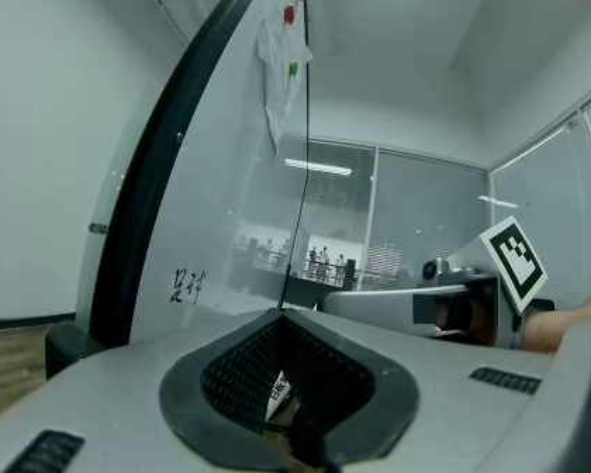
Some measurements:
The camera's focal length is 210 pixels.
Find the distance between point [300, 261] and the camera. about 1915 mm
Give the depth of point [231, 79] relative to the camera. about 136 mm
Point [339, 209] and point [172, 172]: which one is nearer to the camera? point [172, 172]
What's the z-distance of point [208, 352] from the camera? about 66 mm
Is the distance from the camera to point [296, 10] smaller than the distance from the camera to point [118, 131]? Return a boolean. true
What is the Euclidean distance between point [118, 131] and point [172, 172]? about 2286 mm
